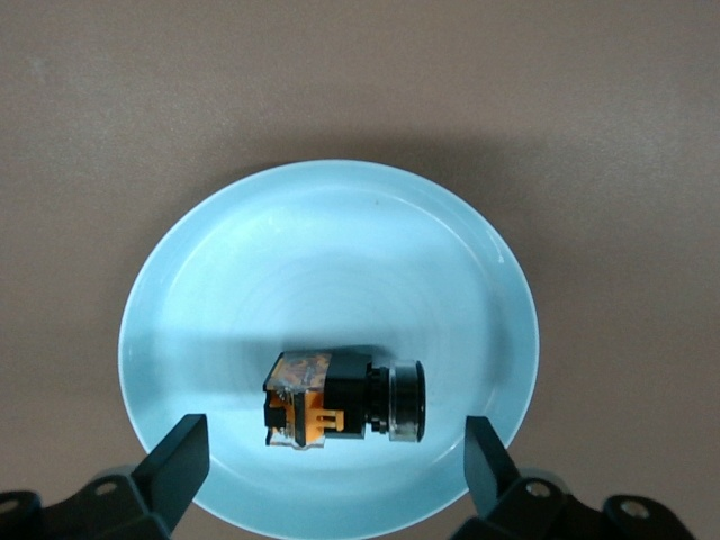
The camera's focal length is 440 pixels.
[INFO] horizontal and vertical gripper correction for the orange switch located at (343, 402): 0 cm right, 1 cm up.
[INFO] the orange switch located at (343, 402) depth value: 18 cm.
